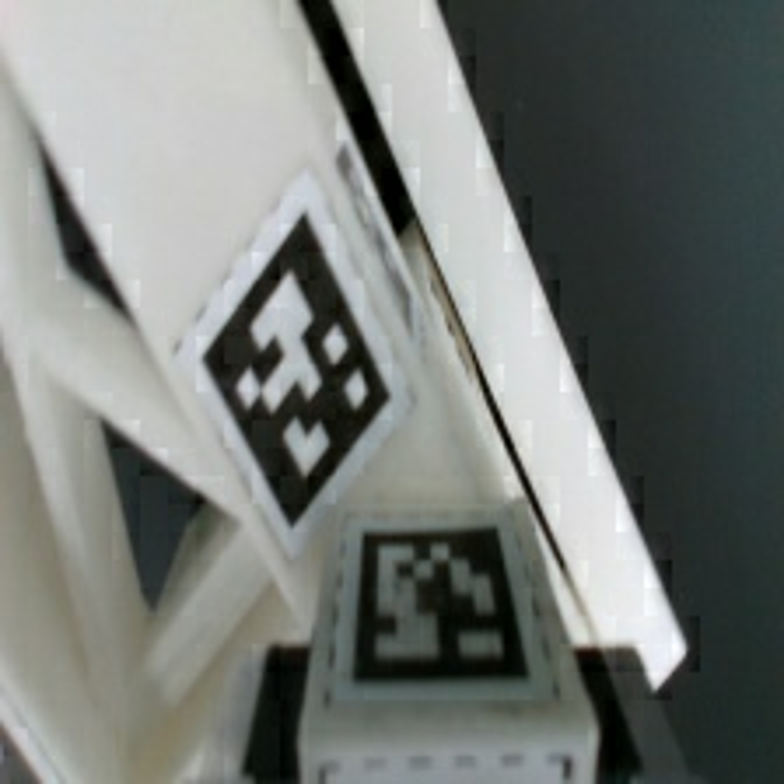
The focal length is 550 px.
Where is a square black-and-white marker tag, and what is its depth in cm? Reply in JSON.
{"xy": [292, 362], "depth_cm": 8.1}
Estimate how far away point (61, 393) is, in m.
0.09
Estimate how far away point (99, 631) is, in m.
0.10
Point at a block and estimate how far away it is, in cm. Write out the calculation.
Position in the image: (442, 652)
Edges: (313, 645), (568, 645)
Span in the image = 568 - 313 = 255 px
Physical span ~ 3.0 cm
Depth = focal length * physical span / span in the image = 550 * 3.0 / 255 = 6.5 cm
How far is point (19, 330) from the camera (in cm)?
8.7
